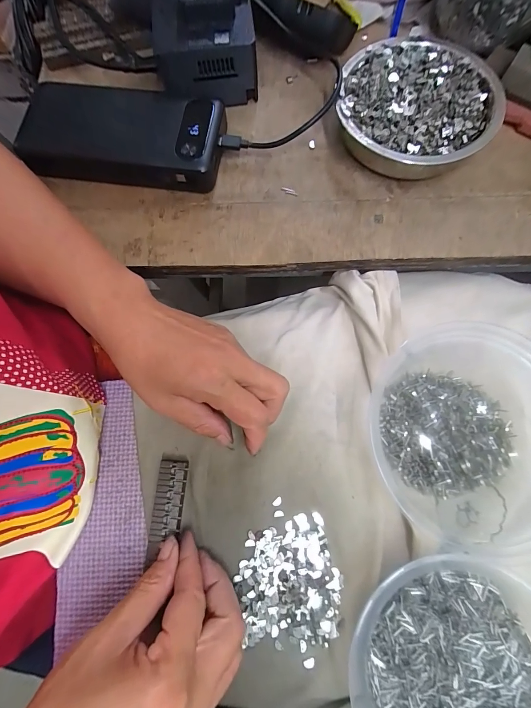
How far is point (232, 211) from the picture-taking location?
9.99 inches

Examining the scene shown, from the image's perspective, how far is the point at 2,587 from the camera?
215mm

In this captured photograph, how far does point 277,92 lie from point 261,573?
378 mm

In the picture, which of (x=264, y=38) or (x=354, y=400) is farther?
(x=264, y=38)

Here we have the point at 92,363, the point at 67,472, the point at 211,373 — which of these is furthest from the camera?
the point at 92,363

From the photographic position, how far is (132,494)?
0.232m

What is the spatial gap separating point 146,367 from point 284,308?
13.3 centimetres

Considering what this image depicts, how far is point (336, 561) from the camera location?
215 millimetres

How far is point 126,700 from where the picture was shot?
13.6 centimetres

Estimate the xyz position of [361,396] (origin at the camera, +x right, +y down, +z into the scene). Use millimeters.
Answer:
(74, 33, 247)

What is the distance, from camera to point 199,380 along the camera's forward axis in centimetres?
18.0

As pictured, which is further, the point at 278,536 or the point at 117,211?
the point at 117,211

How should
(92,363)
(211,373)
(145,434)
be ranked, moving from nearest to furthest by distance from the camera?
(211,373), (145,434), (92,363)

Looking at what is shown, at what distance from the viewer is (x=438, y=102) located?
24.1 centimetres

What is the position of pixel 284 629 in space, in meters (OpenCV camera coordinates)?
(0.012, 0.178, 0.206)

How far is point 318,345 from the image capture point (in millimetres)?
250

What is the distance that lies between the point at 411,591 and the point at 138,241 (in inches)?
12.02

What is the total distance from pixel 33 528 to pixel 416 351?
0.296 meters

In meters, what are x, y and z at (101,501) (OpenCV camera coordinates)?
(-0.119, 0.107, 0.231)

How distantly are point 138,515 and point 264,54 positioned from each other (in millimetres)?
394

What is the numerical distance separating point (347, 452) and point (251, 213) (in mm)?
199

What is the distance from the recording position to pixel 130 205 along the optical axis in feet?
0.847

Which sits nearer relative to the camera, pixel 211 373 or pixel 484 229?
pixel 211 373
